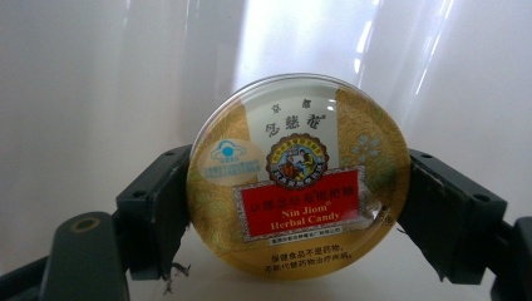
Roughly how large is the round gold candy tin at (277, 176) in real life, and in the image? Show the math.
Physical size ≈ 6.7 cm
Edge pixels: (188, 176), (408, 176)
Size in pixels = 408 − 188 = 220 px
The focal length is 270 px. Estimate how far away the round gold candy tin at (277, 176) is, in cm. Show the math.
Depth = focal length × physical size ÷ size in pixels = 270 × 6.7 ÷ 220 = 8.2 cm
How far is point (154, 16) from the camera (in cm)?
15.7
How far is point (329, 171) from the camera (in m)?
0.081
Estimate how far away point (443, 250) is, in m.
0.075
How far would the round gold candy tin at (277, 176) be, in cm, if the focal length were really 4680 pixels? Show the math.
Depth = focal length × physical size ÷ size in pixels = 4680 × 6.7 ÷ 220 = 142.5 cm
